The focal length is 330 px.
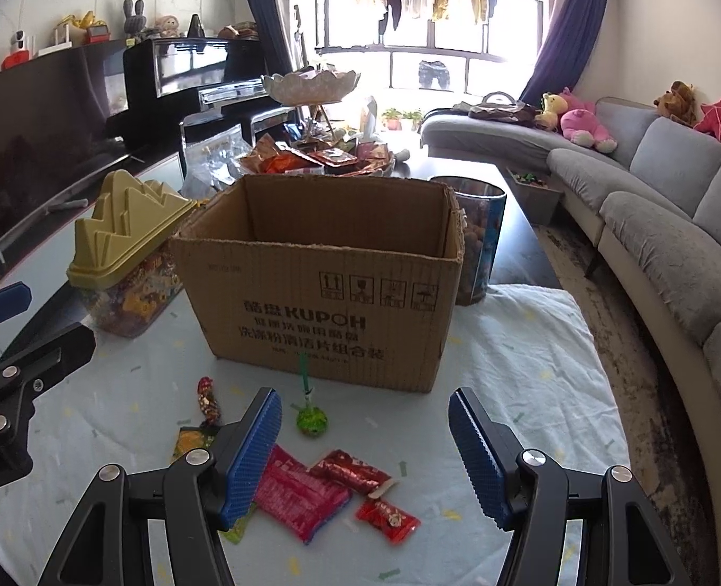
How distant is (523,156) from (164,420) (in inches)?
75.67

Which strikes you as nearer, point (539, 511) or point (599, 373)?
point (539, 511)

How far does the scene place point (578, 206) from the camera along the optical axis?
1198 mm

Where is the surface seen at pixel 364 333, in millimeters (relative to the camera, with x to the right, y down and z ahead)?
(3, 32, 252)

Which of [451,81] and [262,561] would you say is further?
[451,81]

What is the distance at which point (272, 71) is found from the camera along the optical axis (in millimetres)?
2180

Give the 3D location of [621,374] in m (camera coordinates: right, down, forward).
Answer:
(0.800, 0.242, 0.738)

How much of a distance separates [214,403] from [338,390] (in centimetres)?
11.8

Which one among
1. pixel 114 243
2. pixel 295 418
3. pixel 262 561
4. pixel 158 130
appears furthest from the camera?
pixel 158 130

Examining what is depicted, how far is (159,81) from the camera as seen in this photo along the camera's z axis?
1.241 metres

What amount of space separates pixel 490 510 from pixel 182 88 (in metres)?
2.226

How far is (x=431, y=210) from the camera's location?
32.6cm

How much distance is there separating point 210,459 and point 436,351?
20.5cm

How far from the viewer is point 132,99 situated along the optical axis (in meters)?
1.254

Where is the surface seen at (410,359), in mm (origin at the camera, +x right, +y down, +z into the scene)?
(41, 54, 261)

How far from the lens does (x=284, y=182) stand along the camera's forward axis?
338 millimetres

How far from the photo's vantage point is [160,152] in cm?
143.9

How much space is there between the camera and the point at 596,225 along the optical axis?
3.415 ft

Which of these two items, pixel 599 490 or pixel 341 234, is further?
pixel 341 234

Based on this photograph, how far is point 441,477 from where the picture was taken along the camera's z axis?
22.5 centimetres

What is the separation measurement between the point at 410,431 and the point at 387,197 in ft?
0.752

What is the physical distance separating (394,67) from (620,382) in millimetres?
4113

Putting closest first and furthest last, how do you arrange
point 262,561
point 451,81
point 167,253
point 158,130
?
1. point 262,561
2. point 167,253
3. point 158,130
4. point 451,81
